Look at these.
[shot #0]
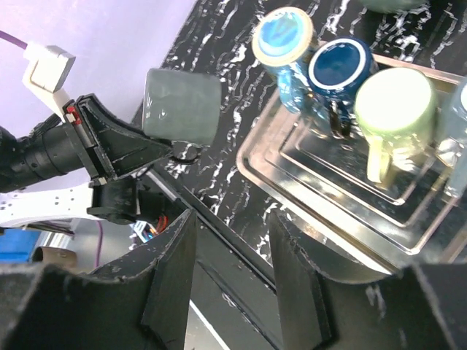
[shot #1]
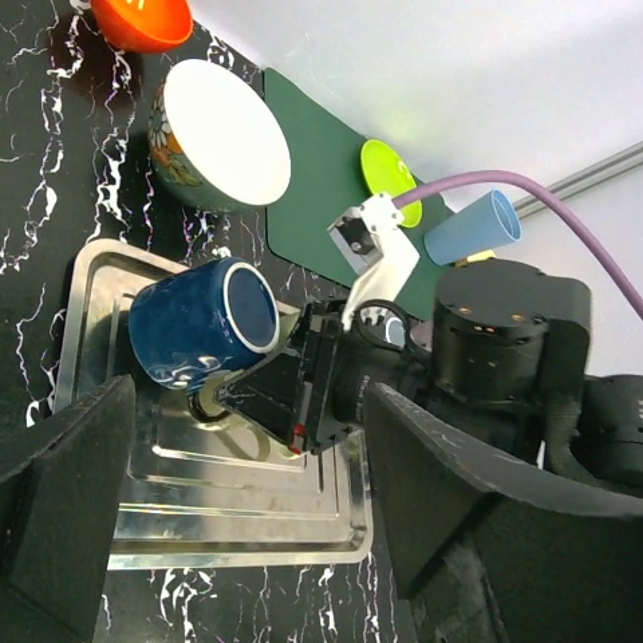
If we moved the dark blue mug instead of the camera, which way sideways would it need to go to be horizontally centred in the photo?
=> right
